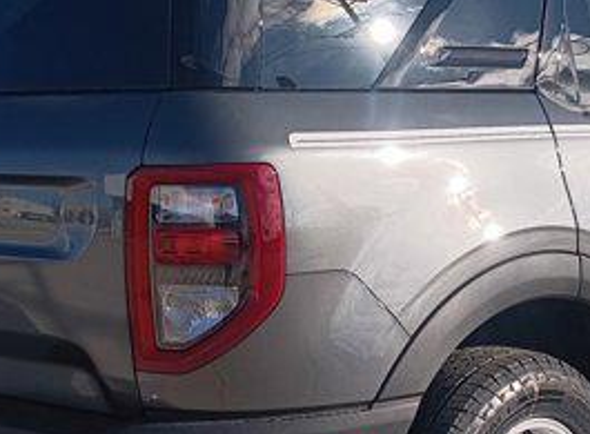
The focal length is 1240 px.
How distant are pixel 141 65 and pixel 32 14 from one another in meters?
0.41

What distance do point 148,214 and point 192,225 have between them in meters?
0.09

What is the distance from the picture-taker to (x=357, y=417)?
250cm

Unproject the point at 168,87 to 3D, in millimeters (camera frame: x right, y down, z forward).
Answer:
(-252, -258, 2511)

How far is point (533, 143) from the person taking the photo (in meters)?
2.87

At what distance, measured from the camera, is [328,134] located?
2498 millimetres

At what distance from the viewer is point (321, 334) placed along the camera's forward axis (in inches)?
95.7

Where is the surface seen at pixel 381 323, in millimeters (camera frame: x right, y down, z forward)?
(177, 217, 2508)

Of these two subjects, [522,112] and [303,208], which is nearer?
[303,208]

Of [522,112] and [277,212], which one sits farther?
[522,112]

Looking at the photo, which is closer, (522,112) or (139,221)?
(139,221)

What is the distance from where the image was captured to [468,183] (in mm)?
2689

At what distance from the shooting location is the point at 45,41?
279cm

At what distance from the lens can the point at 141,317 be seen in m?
2.43

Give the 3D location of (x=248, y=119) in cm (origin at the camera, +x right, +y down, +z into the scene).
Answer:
(-9, -19, 243)

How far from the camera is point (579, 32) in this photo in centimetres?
316

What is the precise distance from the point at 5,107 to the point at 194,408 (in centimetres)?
82

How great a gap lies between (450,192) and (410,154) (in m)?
0.13

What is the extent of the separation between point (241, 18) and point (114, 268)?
563 mm

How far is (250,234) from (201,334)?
0.71 ft

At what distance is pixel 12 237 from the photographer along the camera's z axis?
105 inches
